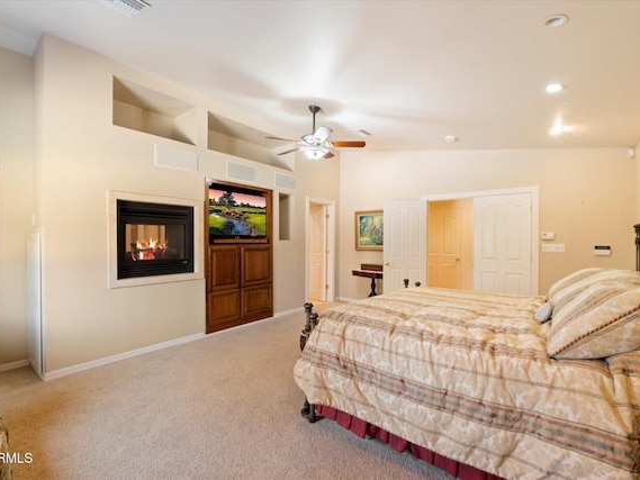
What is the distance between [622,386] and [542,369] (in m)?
0.26

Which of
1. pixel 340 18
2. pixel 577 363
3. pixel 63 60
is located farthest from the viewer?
pixel 63 60

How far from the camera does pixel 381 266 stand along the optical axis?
6121 millimetres

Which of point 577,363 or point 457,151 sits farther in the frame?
point 457,151

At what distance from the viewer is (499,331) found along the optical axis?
1.90 meters

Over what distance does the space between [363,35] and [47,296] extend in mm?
3539

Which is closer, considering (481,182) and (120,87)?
(120,87)

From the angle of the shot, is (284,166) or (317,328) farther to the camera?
(284,166)

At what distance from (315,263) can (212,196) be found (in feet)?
10.6

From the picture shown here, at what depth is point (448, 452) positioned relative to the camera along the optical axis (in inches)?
63.8

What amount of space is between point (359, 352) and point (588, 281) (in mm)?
1559

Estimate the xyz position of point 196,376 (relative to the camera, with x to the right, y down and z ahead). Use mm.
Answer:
(-1170, 1283, 2955)

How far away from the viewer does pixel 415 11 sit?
2.09 m

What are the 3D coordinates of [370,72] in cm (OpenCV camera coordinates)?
(46, -154, 291)

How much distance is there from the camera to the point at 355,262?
21.5 feet

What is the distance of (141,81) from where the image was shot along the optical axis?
345 centimetres

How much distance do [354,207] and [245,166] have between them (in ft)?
8.62

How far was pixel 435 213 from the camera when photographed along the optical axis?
6991 millimetres

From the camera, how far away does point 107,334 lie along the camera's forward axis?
3.24 meters

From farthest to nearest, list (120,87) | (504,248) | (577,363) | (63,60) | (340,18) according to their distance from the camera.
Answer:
(504,248), (120,87), (63,60), (340,18), (577,363)

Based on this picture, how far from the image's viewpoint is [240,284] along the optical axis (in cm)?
462

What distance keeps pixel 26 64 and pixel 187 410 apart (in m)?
3.76

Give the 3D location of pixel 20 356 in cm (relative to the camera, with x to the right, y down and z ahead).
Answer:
(-306, 120, 315)
